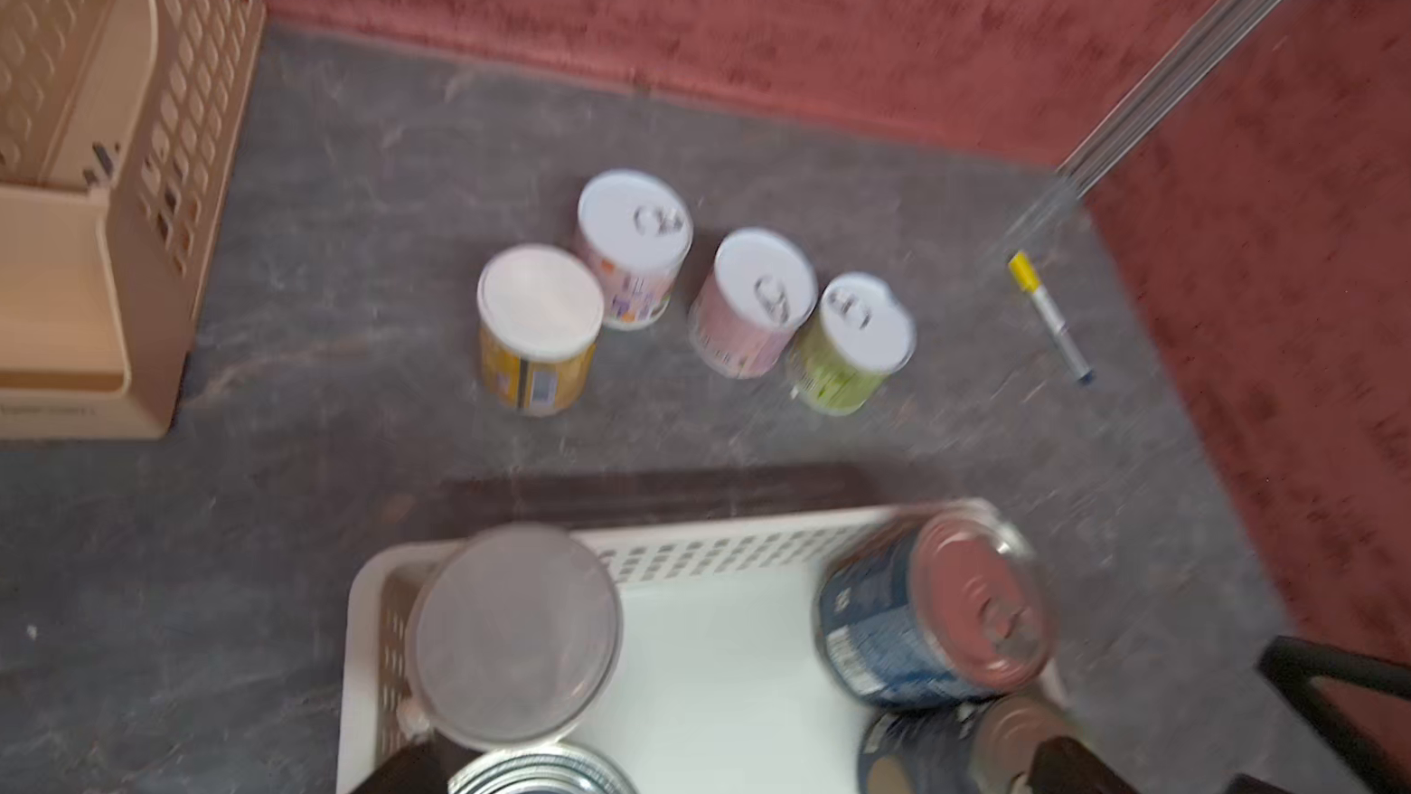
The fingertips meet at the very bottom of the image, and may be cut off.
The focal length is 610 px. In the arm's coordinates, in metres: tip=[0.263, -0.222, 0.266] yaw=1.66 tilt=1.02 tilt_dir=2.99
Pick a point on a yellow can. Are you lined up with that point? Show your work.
Yellow can: at (540, 299)
Going straight down, the gripper lands at: (589, 779)
Gap right in the image ≈ -0.046 m
Gap up in the image ≈ 0.216 m
Image right, in the arm's axes = (cos(yaw), sin(yaw)) = (cos(1.66), sin(1.66)) = (-0.089, 0.996)
Image up, in the arm's axes = (-sin(yaw), cos(yaw)) = (-0.996, -0.089)
Move = gap right × image right + gap up × image up = -0.046 × (-0.089, 0.996) + 0.216 × (-0.996, -0.089) = (-0.211, -0.065) m
Goal = tip + move = (0.263, -0.222) + (-0.211, -0.065) = (0.052, -0.287) m
Distance to move = √((-0.211)² + (-0.065)²) = 0.221 m
Lined up (within 0.02 m)? 0.221 ≥ 0.02, so no
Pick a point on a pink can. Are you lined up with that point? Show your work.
Pink can: at (757, 296)
Going straight down, the gripper lands at: (589, 779)
Gap right in the image ≈ 0.089 m
Gap up in the image ≈ 0.268 m
Image right, in the arm's axes = (cos(yaw), sin(yaw)) = (cos(1.66), sin(1.66)) = (-0.089, 0.996)
Image up, in the arm's axes = (-sin(yaw), cos(yaw)) = (-0.996, -0.089)
Move = gap right × image right + gap up × image up = 0.089 × (-0.089, 0.996) + 0.268 × (-0.996, -0.089) = (-0.275, 0.065) m
Goal = tip + move = (0.263, -0.222) + (-0.275, 0.065) = (-0.012, -0.157) m
Distance to move = √((-0.275)² + 0.065²) = 0.283 m
Lined up (within 0.02 m)? 0.283 ≥ 0.02, so no
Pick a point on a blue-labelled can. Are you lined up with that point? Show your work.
Blue-labelled can: at (933, 623)
Going straight down, the gripper lands at: (589, 779)
Gap right in the image ≈ 0.155 m
Gap up in the image ≈ 0.061 m
Image right, in the arm's axes = (cos(yaw), sin(yaw)) = (cos(1.66), sin(1.66)) = (-0.089, 0.996)
Image up, in the arm's axes = (-sin(yaw), cos(yaw)) = (-0.996, -0.089)
Move = gap right × image right + gap up × image up = 0.155 × (-0.089, 0.996) + 0.061 × (-0.996, -0.089) = (-0.075, 0.149) m
Goal = tip + move = (0.263, -0.222) + (-0.075, 0.149) = (0.188, -0.073) m
Distance to move = √((-0.075)² + 0.149²) = 0.167 m
Lined up (within 0.02 m)? 0.167 ≥ 0.02, so no
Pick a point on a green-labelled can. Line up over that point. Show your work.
Green-labelled can: at (854, 345)
Going straight down, the gripper lands at: (589, 779)
Gap right in the image ≈ 0.161 m
Gap up in the image ≈ 0.248 m
Image right, in the arm's axes = (cos(yaw), sin(yaw)) = (cos(1.66), sin(1.66)) = (-0.089, 0.996)
Image up, in the arm's axes = (-sin(yaw), cos(yaw)) = (-0.996, -0.089)
Move = gap right × image right + gap up × image up = 0.161 × (-0.089, 0.996) + 0.248 × (-0.996, -0.089) = (-0.261, 0.138) m
Goal = tip + move = (0.263, -0.222) + (-0.261, 0.138) = (0.002, -0.084) m
Distance to move = √((-0.261)² + 0.138²) = 0.295 m
Already lined up (within 0.02 m)? 0.295 ≥ 0.02, so no
